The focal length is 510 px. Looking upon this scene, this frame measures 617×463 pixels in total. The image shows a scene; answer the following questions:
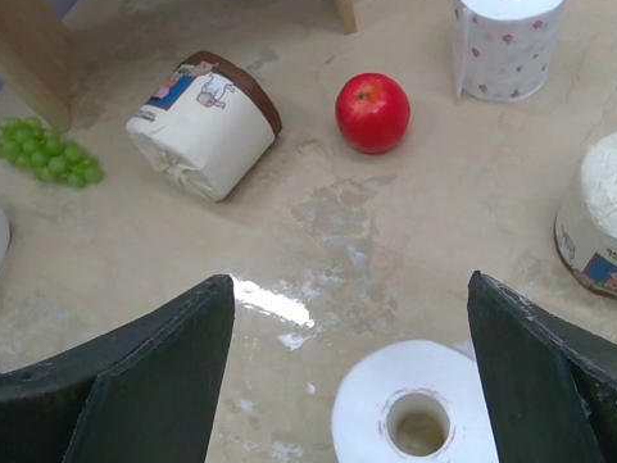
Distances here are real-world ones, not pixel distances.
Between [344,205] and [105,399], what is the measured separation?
0.45 m

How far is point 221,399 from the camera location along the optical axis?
1.525ft

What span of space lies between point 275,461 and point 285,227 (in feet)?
0.72

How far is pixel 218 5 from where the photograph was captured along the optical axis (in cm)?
70.8

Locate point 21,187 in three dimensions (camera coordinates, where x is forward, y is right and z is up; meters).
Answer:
(0.636, -0.345, 0.053)

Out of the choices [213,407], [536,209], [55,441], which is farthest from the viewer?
[536,209]

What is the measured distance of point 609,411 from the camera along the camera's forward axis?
2.51 inches

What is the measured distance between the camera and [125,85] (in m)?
0.68

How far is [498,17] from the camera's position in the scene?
440 mm

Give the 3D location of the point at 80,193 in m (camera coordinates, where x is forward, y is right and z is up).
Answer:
(0.610, -0.265, 0.045)

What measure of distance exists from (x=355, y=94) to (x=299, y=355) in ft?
0.84

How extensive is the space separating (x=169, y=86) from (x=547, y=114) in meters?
0.39

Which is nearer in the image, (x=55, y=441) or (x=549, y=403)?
(x=55, y=441)

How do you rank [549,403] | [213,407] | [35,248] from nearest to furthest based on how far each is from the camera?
[549,403]
[213,407]
[35,248]

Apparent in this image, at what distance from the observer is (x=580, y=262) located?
0.40 metres

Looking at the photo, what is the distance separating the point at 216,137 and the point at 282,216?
0.10m

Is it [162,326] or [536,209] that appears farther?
[536,209]

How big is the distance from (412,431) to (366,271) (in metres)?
0.18

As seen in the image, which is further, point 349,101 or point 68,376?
point 349,101

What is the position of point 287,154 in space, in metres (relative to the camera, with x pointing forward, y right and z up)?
(0.568, -0.022, 0.086)

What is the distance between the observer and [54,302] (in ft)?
1.81

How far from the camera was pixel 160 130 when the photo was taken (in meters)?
0.48

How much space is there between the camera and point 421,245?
1.586 feet
